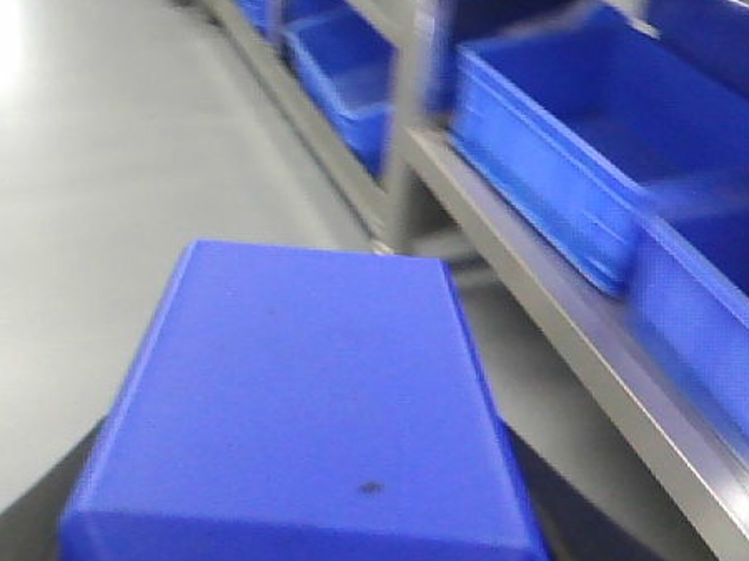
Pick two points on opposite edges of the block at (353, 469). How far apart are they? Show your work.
Real size ≈ 4.8 cm
Edges: (85, 469), (516, 469)
Size in the image = 516 − 85 = 431 px
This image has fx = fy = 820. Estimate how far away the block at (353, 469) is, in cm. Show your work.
Depth = focal length × real size / size in the image = 820 × 4.8 / 431 = 9.1 cm
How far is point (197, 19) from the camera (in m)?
2.623
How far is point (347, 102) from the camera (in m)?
1.865
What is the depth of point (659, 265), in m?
0.924
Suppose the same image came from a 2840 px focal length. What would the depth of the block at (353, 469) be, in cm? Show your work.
Depth = focal length × real size / size in the image = 2840 × 4.8 / 431 = 31.6 cm
